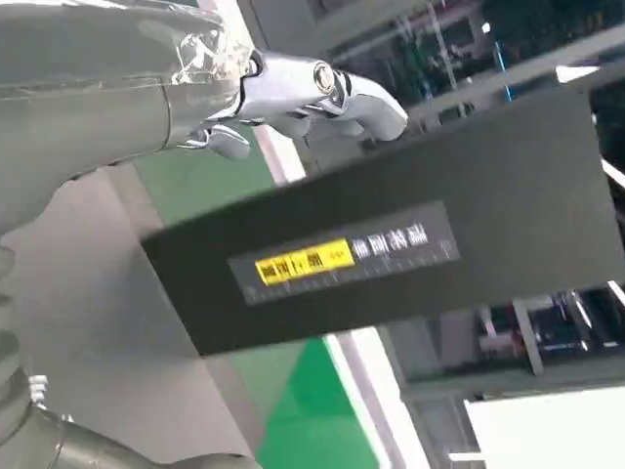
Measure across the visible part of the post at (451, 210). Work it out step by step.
True span ≈ 14.5 cm
Edge pixels: (424, 136), (485, 304)
Span in pixels = sqrt((485 - 424)^2 + (304 - 136)^2) = 179 px
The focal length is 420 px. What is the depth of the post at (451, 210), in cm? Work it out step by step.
Depth = focal length * true span / span in pixels = 420 * 14.5 / 179 = 34.0 cm
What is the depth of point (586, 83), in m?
0.266
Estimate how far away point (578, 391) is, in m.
2.324
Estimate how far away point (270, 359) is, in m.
0.623
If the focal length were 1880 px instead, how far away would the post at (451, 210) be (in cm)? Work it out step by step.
Depth = focal length * true span / span in pixels = 1880 * 14.5 / 179 = 152.3 cm
